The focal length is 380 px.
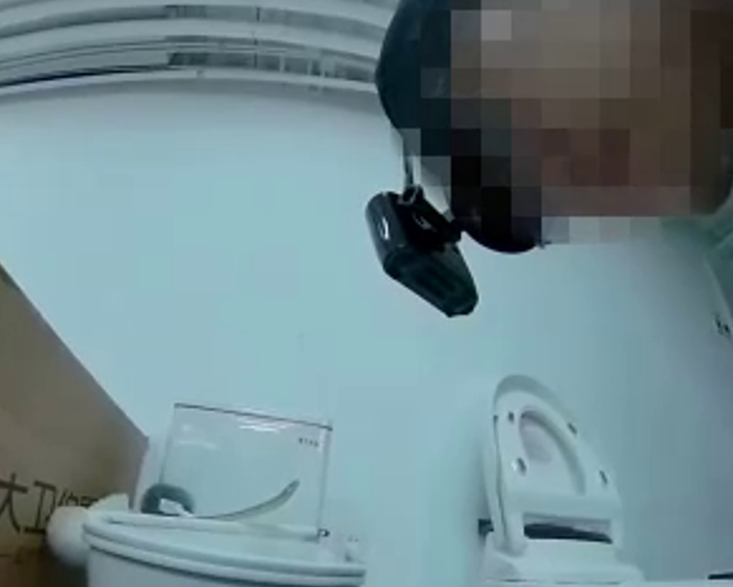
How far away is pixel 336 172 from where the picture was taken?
171.0 centimetres

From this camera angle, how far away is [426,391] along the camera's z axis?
1182 millimetres

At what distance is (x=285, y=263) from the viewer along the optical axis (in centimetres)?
132.7

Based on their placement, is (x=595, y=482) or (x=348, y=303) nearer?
(x=595, y=482)

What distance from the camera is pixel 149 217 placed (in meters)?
1.306

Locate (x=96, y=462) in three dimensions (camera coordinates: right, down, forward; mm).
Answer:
(-476, 281, 517)

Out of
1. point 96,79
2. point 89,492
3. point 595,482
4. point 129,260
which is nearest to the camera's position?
point 89,492

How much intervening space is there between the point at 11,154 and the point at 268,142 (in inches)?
48.77

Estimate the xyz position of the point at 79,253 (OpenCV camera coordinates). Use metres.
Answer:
(-0.980, -0.207, 1.138)

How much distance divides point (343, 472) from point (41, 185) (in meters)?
1.671

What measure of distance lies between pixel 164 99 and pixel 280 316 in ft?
4.835

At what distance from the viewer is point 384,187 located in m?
1.728

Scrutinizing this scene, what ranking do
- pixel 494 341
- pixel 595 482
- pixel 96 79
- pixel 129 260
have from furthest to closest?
pixel 96 79 → pixel 494 341 → pixel 129 260 → pixel 595 482

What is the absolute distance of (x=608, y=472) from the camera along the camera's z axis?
0.980 meters

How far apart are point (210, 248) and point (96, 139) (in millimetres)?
935

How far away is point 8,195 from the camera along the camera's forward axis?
1.231 metres

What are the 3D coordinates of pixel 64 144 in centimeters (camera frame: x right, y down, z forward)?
(-132.5, -80.9, 147.8)

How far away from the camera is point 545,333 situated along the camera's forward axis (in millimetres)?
1498

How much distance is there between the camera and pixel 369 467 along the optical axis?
3.221 feet

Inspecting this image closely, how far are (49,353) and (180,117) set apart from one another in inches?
67.93

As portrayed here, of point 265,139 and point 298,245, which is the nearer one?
point 298,245

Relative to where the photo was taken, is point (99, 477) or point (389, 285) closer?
point (99, 477)

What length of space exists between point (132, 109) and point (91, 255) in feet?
3.347
